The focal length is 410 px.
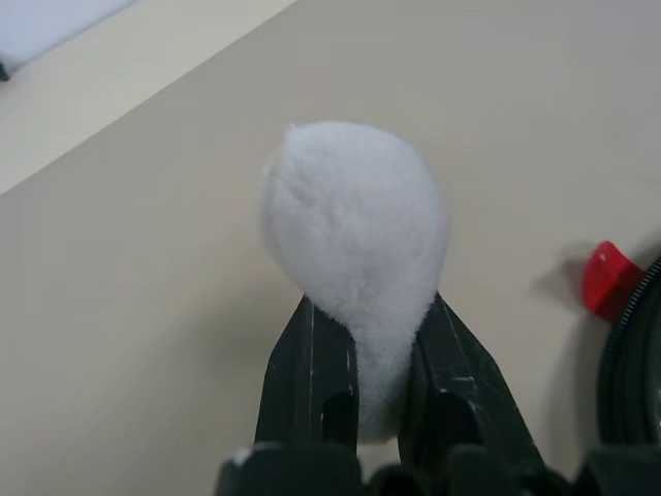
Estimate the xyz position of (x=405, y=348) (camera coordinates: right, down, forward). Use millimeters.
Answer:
(12, 16, 66)

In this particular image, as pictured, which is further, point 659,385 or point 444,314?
point 659,385

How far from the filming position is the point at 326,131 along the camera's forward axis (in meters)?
0.071

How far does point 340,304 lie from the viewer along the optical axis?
0.066m

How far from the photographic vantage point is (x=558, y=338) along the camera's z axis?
14.8 centimetres

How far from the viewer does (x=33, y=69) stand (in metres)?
0.435

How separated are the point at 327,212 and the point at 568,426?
12.1 cm

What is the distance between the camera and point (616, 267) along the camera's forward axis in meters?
0.148

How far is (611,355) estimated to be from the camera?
0.136 meters

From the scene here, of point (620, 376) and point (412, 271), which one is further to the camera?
point (620, 376)

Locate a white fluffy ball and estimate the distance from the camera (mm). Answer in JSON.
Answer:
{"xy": [353, 222], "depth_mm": 66}

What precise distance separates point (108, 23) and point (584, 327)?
54.8cm

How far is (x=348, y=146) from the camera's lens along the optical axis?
69mm

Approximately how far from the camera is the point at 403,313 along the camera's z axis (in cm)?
6.6

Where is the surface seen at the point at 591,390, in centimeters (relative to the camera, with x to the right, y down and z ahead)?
(8.9, 4.8, 13.8)
